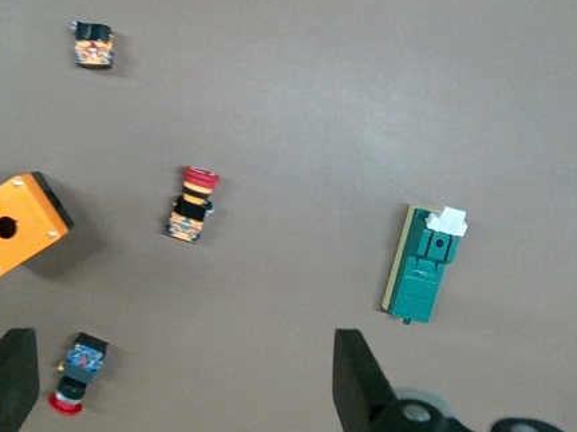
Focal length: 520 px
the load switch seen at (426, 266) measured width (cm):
5
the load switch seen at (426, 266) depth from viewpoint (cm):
55
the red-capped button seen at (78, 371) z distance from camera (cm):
54
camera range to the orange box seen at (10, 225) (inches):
20
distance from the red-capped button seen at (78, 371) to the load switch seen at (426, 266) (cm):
38
